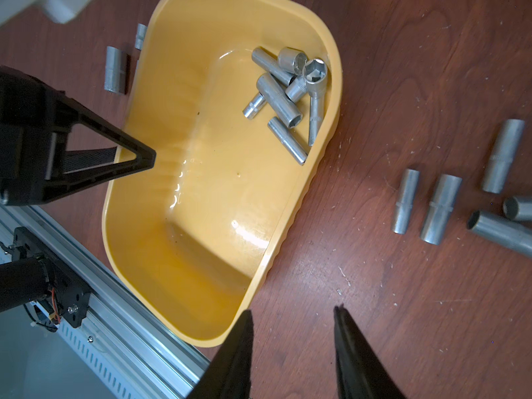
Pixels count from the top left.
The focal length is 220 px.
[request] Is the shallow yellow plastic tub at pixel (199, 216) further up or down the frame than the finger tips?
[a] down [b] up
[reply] [b]
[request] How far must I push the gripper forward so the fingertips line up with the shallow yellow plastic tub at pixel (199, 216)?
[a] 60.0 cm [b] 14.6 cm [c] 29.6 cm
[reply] [b]
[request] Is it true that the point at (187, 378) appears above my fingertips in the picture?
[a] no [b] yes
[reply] [a]
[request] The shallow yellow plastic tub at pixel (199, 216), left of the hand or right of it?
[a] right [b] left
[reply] [b]
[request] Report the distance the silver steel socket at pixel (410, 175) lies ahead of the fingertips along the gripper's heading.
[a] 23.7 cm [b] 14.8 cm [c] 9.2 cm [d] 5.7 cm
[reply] [c]
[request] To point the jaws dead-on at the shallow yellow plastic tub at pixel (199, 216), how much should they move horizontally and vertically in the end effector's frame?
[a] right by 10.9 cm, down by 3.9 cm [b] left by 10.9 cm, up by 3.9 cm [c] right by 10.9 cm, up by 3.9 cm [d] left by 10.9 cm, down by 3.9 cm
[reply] [d]
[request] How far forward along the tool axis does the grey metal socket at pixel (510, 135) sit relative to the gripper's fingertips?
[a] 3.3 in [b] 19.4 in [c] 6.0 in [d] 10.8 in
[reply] [a]
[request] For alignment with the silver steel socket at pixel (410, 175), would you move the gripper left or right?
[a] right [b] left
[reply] [a]
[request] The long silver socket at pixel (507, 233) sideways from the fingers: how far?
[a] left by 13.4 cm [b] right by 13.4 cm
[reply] [b]
